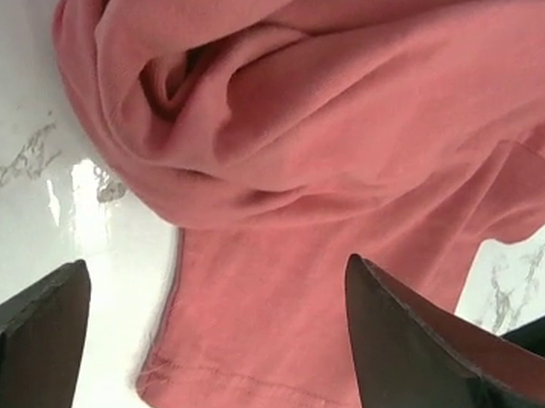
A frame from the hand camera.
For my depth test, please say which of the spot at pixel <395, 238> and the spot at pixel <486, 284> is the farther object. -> The spot at pixel <486, 284>.
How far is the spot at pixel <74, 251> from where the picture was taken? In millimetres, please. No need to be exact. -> 199 mm.
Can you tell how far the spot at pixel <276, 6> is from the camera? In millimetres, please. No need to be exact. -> 155 mm.
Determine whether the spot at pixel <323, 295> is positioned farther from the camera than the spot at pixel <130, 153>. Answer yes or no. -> Yes.
